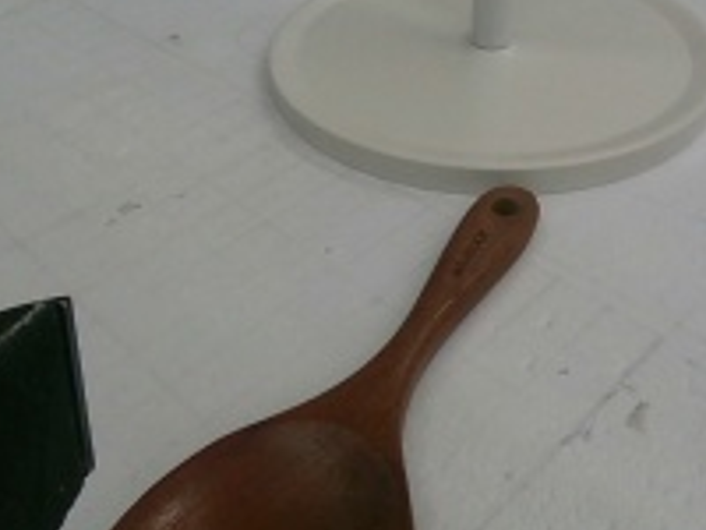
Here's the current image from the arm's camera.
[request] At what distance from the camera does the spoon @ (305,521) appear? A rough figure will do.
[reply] about 171 mm
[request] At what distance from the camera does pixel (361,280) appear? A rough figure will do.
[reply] about 261 mm
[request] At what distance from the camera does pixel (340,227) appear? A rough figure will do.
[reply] about 281 mm
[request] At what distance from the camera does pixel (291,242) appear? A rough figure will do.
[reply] about 277 mm
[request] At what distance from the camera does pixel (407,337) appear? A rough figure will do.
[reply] about 224 mm
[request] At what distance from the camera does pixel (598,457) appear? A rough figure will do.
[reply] about 205 mm
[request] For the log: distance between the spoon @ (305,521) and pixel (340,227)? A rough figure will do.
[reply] about 131 mm
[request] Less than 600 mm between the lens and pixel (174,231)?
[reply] yes
